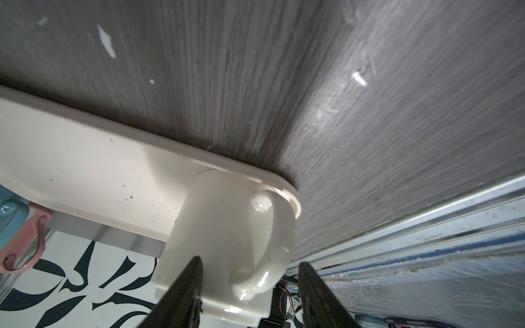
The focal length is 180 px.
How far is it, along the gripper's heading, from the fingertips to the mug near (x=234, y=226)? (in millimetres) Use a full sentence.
The gripper's remaining advance to be level with the mug near (x=234, y=226) is 26 mm.
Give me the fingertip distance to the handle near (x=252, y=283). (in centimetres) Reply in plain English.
Straight-line range from the fingertips to the handle near (x=252, y=283): 0.6 cm.
